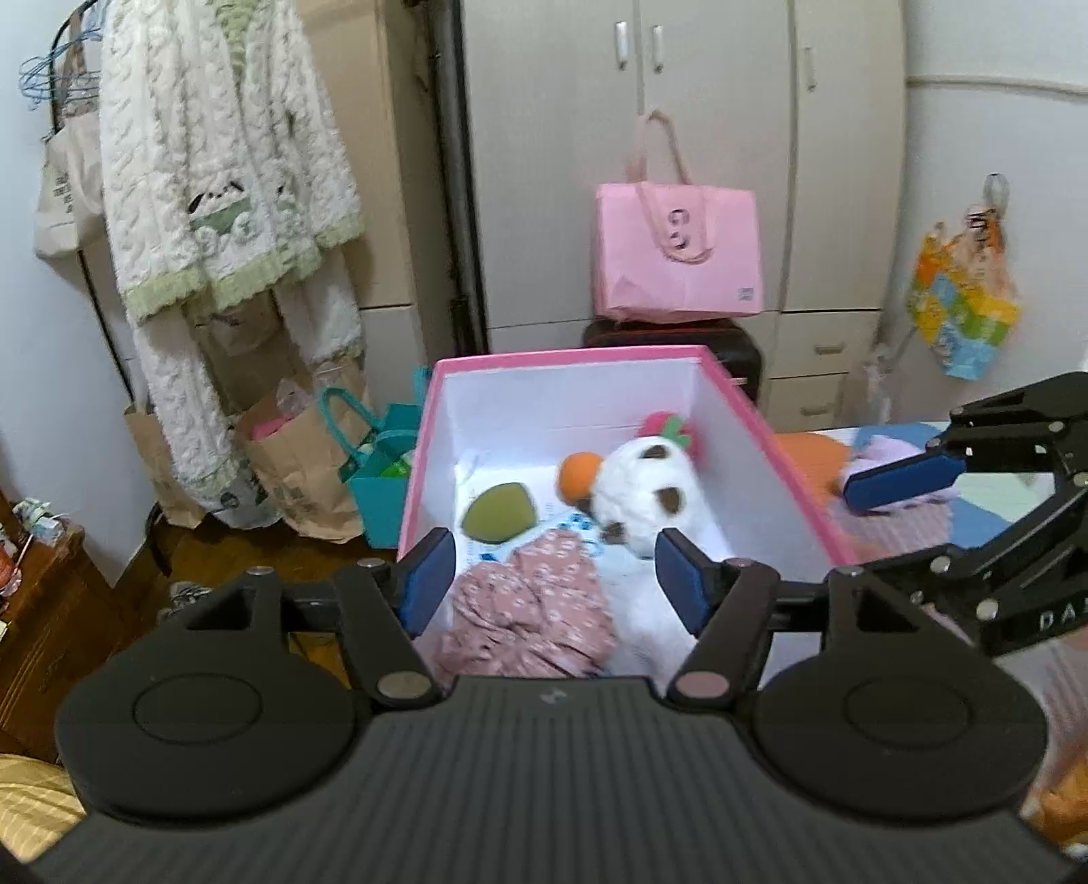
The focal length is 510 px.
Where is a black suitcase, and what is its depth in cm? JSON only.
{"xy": [734, 348], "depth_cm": 93.4}
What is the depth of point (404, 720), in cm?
4.9
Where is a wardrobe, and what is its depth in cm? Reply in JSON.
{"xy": [783, 96], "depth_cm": 83.9}
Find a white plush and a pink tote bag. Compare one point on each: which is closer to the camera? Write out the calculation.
White plush: at (647, 486), depth ≈ 31.5 cm
Pink tote bag: at (678, 249), depth ≈ 90.8 cm
Depths: 31.5 < 90.8
Closer: white plush
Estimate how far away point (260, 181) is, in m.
0.699
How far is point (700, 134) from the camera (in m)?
0.887
